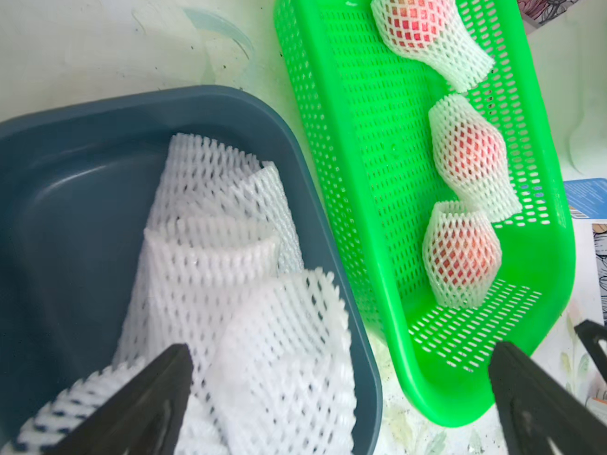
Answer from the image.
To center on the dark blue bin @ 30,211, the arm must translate left.
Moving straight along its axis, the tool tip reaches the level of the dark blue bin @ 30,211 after 3.3 inches.
